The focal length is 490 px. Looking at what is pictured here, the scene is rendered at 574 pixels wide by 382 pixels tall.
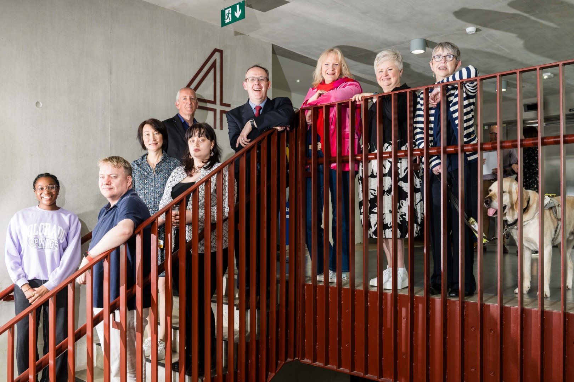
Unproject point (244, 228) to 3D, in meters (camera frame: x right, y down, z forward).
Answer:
(-0.24, 0.21, 2.79)

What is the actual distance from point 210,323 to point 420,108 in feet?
5.52

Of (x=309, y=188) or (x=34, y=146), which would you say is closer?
(x=309, y=188)

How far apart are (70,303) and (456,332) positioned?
1897 millimetres

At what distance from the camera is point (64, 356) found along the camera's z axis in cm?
321

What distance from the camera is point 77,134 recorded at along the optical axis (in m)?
4.18

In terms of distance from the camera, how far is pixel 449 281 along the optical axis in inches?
109

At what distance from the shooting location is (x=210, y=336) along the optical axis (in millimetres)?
2590

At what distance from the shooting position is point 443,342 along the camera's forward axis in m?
2.51

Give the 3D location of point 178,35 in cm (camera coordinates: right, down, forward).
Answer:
(-111, -160, 499)

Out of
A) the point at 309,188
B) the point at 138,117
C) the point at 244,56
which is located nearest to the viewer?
the point at 309,188

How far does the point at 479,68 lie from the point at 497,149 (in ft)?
17.3

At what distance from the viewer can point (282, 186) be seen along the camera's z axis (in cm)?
306

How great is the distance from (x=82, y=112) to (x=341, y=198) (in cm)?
257

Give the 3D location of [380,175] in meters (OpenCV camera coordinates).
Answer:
(0.53, -0.09, 2.74)

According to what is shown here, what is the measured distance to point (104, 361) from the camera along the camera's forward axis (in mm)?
2297

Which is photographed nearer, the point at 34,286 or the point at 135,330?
the point at 135,330

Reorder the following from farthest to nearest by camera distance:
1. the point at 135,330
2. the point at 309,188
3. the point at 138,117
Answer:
the point at 138,117 → the point at 309,188 → the point at 135,330

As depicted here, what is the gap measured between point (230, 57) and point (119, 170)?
3.25 meters

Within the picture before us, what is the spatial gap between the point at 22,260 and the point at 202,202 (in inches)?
65.3

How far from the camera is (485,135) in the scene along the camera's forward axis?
9609 mm

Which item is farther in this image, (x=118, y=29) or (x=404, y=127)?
(x=118, y=29)

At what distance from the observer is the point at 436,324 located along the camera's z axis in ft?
8.42
